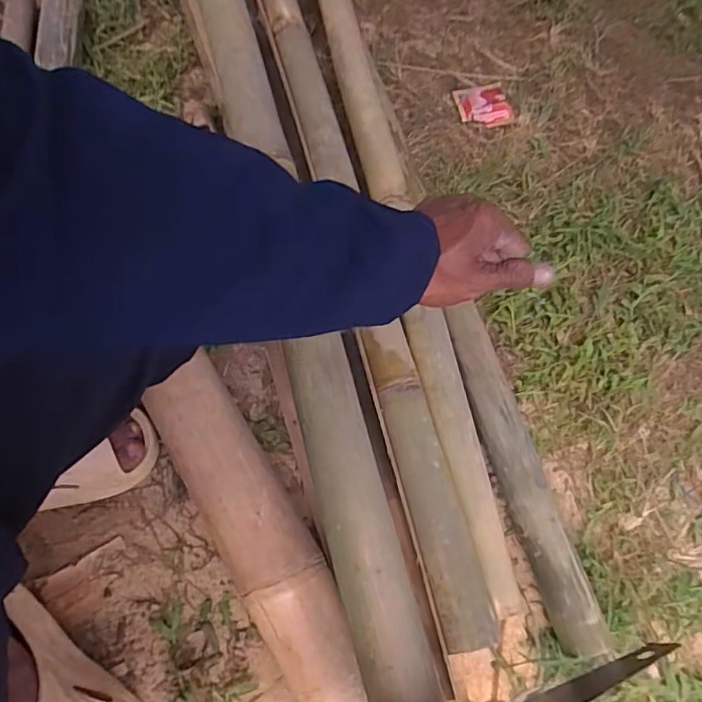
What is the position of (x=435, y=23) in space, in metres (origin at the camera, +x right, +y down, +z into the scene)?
(0.142, -0.552, 0.929)

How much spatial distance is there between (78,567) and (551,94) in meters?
0.93

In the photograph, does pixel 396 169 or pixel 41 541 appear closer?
pixel 41 541

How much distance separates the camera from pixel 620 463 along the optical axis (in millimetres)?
672

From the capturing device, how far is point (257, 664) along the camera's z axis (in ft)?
1.88

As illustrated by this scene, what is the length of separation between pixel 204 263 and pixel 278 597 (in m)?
0.35

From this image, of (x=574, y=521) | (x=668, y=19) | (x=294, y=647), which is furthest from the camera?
(x=668, y=19)

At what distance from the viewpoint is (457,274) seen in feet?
1.26

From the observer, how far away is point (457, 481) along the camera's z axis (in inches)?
24.26

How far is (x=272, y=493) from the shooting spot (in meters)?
0.56

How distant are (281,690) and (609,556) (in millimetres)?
390

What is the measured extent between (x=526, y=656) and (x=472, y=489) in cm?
18.5

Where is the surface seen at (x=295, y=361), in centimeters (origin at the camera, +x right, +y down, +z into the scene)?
(-5.6, 1.0, 55.4)

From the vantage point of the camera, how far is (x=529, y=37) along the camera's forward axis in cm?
91.3

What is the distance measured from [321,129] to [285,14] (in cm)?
20.5

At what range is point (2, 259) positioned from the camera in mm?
277

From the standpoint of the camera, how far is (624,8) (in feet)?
3.18

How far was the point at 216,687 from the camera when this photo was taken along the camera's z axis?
0.56 meters

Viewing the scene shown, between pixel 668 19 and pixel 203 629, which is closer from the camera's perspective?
pixel 203 629

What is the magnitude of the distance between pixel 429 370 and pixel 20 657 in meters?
0.48

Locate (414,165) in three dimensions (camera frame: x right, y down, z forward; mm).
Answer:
(90, -264, 785)

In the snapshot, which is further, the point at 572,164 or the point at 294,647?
the point at 572,164

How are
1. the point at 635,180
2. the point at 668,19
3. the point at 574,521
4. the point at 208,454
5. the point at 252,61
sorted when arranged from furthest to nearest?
the point at 668,19 > the point at 635,180 > the point at 252,61 > the point at 574,521 > the point at 208,454
